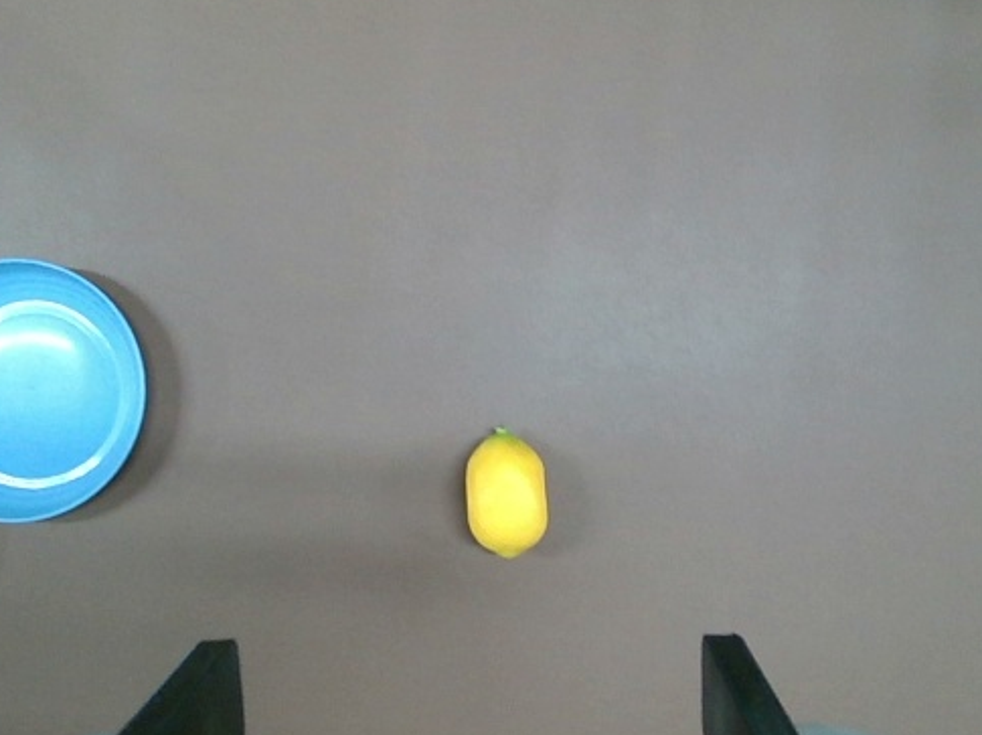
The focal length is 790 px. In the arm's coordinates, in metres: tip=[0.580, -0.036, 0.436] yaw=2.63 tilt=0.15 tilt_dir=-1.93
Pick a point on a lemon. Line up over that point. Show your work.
Lemon: pixel (505, 468)
Going straight down, the gripper lands at: (517, 462)
Error right in the picture ~ -0.008 m
Error up in the picture ~ -0.004 m
Picture right, in the arm's axes = (cos(yaw), sin(yaw)) = (cos(2.63), sin(2.63)) = (-0.872, 0.490)
Picture up, in the arm's axes = (-sin(yaw), cos(yaw)) = (-0.490, -0.872)
Move = error right * picture right + error up * picture up = -0.008 * (-0.872, 0.490) + (-0.004) * (-0.490, -0.872) = (0.009, 0.000) m
Goal = tip + move = (0.580, -0.036) + (0.009, 0.000) = (0.589, -0.036) m
Length of the move = sqrt(0.009**2 + 0.000**2) = 0.009 m
Lined up already (within 0.02 m)? 0.009 < 0.02, so yes
